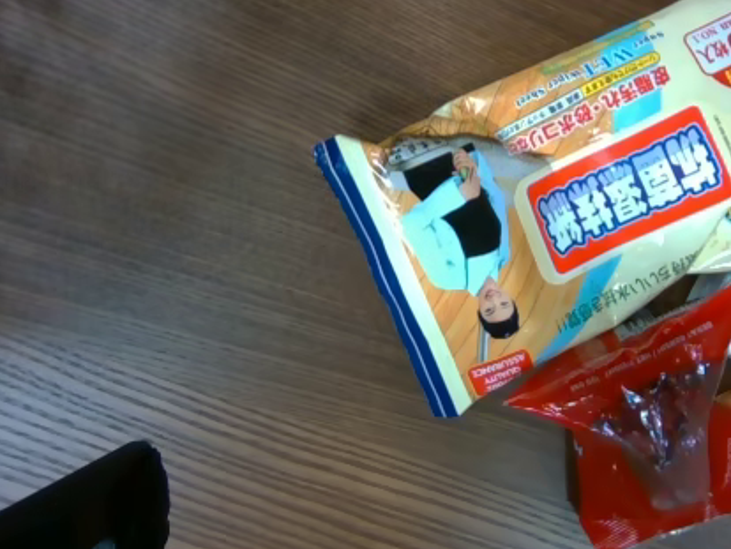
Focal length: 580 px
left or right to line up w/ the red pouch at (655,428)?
Right
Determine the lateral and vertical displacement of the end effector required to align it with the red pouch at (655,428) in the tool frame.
0.087 metres right, then 0.095 metres down
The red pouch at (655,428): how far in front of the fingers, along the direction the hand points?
About 0.118 metres
